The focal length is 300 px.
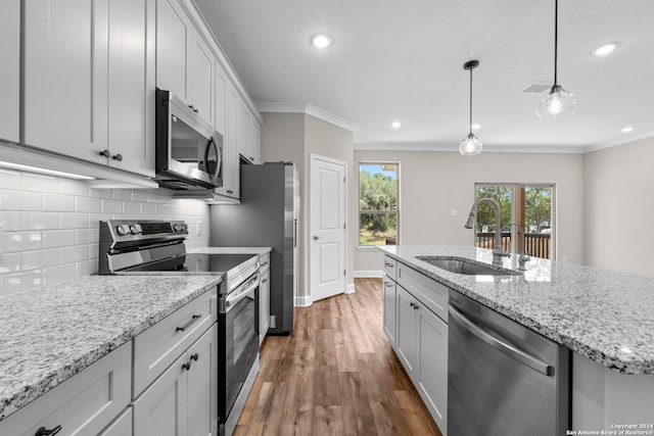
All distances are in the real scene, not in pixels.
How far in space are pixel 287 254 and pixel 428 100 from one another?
104 inches

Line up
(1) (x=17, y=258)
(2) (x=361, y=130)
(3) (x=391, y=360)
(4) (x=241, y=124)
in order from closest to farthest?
(1) (x=17, y=258) < (3) (x=391, y=360) < (4) (x=241, y=124) < (2) (x=361, y=130)

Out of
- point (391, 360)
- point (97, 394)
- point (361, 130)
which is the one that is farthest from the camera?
point (361, 130)

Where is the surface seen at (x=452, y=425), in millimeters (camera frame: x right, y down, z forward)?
(551, 914, 1335)

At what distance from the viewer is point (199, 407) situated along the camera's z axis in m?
1.24

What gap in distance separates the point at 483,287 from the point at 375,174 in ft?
16.8

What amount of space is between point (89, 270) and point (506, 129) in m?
5.65

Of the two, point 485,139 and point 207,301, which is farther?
point 485,139

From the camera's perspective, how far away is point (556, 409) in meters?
0.77

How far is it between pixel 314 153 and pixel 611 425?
3.76m

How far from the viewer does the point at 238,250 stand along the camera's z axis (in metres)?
2.59

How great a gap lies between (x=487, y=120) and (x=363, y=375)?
4.14 metres

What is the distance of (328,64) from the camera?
2.93m

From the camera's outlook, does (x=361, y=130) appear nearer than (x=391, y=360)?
No

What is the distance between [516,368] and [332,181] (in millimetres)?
3618

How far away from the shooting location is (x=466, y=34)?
2.41m

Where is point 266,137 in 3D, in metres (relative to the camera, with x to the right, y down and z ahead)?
(-0.79, -1.06, 3.96)

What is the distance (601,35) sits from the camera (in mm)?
2395

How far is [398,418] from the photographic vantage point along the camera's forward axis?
1.73 metres

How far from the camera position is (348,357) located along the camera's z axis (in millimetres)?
2467

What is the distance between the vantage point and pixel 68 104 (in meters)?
0.98

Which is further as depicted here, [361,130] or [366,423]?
[361,130]

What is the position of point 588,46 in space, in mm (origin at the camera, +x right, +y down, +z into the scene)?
(2197, -1445, 2551)
